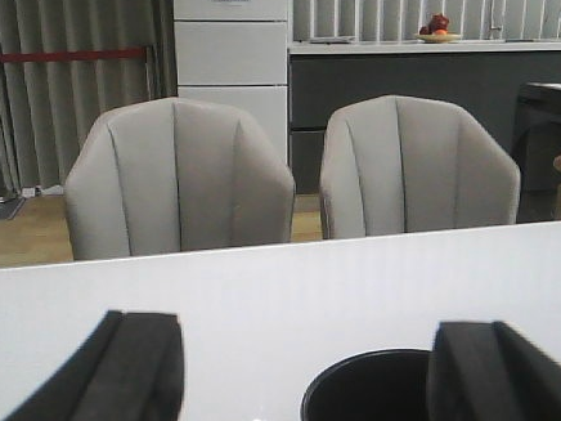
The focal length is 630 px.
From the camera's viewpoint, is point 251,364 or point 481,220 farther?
point 481,220

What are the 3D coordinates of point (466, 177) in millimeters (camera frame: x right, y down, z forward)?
(425, -76, 1428)

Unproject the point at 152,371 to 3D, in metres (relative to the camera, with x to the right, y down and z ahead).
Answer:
(-0.018, 0.023, 0.092)

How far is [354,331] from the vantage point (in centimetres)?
73.0

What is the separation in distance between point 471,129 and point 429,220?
9.08 inches

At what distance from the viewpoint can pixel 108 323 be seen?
0.102m

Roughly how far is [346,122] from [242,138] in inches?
9.51

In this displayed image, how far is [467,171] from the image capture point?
1.427 m

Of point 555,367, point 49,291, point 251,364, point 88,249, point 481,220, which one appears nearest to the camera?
point 555,367

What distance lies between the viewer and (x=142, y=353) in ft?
0.312

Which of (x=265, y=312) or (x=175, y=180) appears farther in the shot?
(x=175, y=180)

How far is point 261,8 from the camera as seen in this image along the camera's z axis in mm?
3013

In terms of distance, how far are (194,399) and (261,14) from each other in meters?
2.659

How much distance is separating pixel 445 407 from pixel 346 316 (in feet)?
2.222

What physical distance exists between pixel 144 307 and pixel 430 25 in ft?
9.913

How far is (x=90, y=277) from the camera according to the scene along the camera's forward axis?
88.6cm

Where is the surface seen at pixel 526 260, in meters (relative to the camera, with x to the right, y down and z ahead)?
(0.368, 0.075, 0.932)

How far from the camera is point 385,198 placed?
1.446m

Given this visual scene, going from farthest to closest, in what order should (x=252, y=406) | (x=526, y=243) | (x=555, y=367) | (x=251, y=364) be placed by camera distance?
(x=526, y=243) → (x=251, y=364) → (x=252, y=406) → (x=555, y=367)

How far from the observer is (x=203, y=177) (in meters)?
1.408

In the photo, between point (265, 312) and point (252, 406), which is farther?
point (265, 312)

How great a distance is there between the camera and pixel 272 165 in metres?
1.359

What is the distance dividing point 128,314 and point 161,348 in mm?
11
